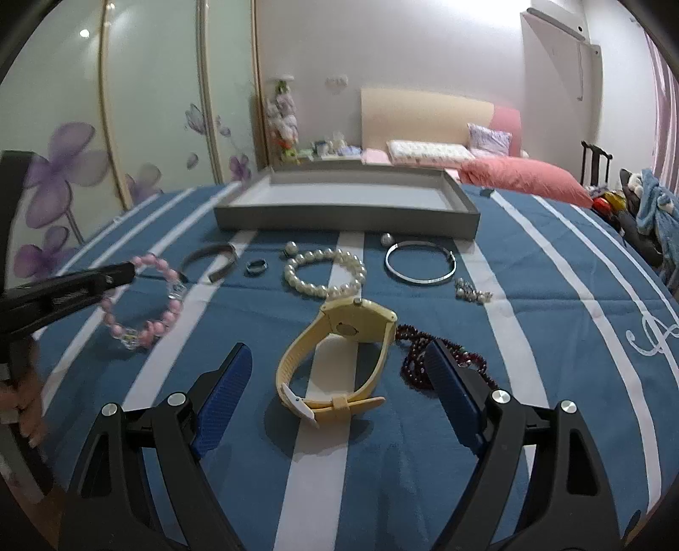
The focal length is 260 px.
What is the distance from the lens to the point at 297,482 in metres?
0.098

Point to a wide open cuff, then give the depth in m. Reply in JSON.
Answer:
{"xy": [211, 261], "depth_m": 0.262}

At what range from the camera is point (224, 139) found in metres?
1.461

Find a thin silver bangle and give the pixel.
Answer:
(419, 263)

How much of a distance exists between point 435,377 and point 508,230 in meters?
0.295

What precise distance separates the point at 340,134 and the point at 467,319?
2.221 meters

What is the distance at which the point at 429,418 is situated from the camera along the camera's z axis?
0.124m

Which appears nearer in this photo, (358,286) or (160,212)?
(358,286)

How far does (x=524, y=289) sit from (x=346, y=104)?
2.219 m

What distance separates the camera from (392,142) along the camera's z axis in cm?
190.7

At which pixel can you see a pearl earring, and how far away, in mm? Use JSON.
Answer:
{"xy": [291, 248], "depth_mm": 259}

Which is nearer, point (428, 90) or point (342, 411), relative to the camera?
point (342, 411)

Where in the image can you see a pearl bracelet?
[324,271]

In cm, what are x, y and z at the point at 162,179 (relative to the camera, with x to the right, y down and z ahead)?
(-85.7, -46.5, 99.9)

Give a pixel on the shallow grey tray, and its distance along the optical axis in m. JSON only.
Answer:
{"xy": [348, 221], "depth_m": 0.286}

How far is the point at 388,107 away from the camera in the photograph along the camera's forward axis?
1.811m

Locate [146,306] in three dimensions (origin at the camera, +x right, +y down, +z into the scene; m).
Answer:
(-0.188, 0.031, 0.204)

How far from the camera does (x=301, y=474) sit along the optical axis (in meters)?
0.102

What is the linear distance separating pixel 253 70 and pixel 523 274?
7.956 ft

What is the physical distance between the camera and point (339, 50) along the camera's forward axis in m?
1.582

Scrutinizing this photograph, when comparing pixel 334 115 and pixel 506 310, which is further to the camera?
pixel 334 115

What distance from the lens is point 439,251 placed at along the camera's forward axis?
257 mm

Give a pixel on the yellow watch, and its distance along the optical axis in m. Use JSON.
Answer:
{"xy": [339, 360], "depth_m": 0.161}
